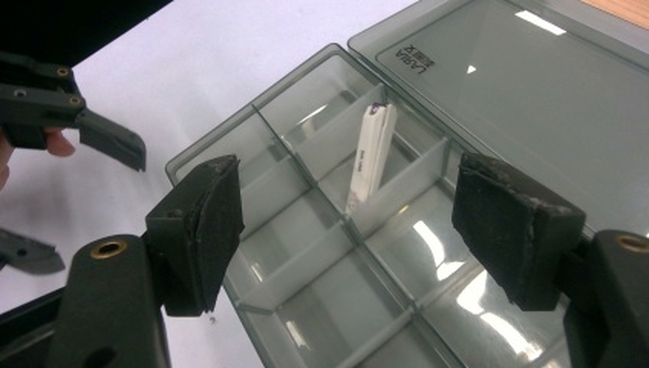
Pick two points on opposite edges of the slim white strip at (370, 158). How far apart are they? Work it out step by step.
Actual size ≈ 1.5 cm
Edge pixels: (357, 155), (384, 161)
Apparent size = √((384 − 357)² + (161 − 155)²) = 28 px
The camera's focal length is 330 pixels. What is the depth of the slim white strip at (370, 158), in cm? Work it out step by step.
Distance from the camera = focal length × actual size / apparent size = 330 × 1.5 / 28 = 17.7 cm
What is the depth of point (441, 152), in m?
0.166
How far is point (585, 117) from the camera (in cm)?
18.7
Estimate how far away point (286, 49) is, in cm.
27.6
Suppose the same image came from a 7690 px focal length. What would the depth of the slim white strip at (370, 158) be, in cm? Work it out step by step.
Distance from the camera = focal length × actual size / apparent size = 7690 × 1.5 / 28 = 412.0 cm
